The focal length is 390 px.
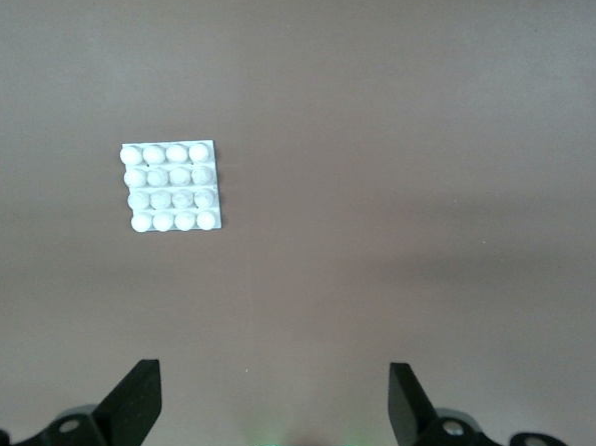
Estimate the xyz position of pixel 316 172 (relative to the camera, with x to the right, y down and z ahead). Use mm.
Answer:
(26, -72, 552)

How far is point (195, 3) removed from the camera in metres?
0.50

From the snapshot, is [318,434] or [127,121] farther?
[318,434]

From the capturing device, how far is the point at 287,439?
0.68 metres

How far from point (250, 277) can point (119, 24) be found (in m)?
0.39

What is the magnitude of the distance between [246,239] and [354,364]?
0.896ft

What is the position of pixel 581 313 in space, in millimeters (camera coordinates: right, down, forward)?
(448, 143, 598)

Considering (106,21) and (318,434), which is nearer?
(106,21)

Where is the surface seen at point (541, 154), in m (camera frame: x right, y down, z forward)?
(0.342, -0.096, 0.536)

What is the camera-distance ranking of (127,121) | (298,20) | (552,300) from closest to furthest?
1. (298,20)
2. (127,121)
3. (552,300)

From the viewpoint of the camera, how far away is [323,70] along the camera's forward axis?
20.33 inches

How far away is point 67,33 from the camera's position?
0.51 metres

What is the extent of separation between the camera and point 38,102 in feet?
1.76

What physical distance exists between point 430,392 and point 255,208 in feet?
1.40

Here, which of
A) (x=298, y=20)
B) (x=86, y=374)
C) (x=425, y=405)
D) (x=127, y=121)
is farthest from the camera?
(x=86, y=374)

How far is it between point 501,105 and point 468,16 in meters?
0.12

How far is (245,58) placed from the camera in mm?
516

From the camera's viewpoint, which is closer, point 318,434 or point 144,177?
point 144,177

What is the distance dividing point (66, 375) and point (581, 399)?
2.863ft

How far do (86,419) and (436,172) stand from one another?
520 mm

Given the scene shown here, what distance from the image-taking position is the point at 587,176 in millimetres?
542

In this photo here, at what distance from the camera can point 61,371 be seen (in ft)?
2.13

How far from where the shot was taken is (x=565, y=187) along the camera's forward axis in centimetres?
54.7
